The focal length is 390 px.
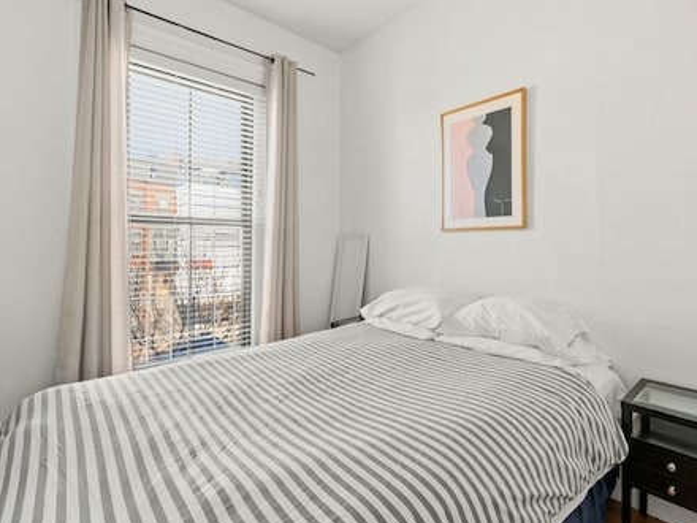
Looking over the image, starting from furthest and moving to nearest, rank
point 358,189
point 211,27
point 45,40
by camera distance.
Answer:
point 358,189, point 211,27, point 45,40

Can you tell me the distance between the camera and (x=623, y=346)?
1.68 m

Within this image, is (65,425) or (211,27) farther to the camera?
(211,27)

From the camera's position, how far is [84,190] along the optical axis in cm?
234

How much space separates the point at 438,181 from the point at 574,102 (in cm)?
99

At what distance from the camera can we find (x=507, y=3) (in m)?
2.09

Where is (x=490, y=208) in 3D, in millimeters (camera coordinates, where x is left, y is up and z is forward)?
(-878, 329, 2222)

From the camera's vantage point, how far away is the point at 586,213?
1.78 meters

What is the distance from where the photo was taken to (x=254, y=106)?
3043 mm

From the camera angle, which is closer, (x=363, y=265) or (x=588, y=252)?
(x=588, y=252)

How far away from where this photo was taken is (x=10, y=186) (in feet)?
7.39

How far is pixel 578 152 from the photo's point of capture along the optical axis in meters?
1.80

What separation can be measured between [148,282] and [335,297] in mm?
1377

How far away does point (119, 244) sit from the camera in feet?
8.04

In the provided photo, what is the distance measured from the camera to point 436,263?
8.61 feet

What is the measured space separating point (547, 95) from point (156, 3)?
2.50 metres

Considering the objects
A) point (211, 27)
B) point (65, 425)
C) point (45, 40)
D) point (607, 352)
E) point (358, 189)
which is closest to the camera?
point (65, 425)

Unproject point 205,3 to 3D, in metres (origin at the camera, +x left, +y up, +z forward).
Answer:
(0.96, 1.79, 2.74)

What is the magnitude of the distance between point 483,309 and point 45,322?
236 cm

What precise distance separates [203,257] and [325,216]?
105cm

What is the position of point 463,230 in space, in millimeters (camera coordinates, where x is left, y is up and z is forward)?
(-767, 209, 2417)

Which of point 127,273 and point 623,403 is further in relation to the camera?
point 127,273

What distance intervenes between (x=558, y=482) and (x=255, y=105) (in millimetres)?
2991
